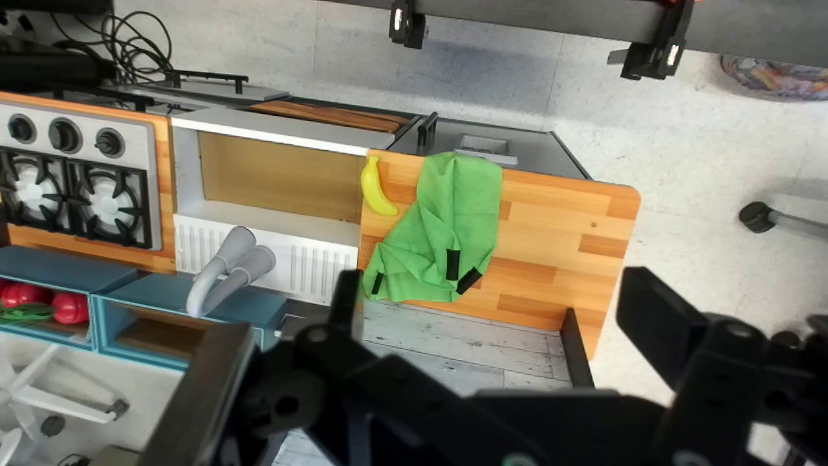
The crumpled green cloth is roughly 14 cm across.
The estimate for the length of the crumpled green cloth is 24 cm.
In the real scene, the crumpled green cloth at (452, 213) and the stove at (72, 187) are separated by 69 cm, point to point.
From the lens, the stove is about 85 cm away.
